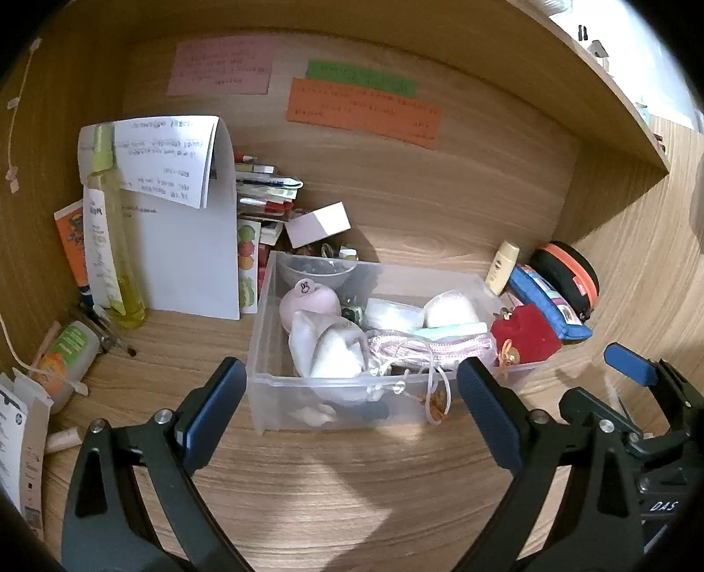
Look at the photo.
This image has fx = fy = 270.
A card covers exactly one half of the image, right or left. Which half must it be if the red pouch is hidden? right
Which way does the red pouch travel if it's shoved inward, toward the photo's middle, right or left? left
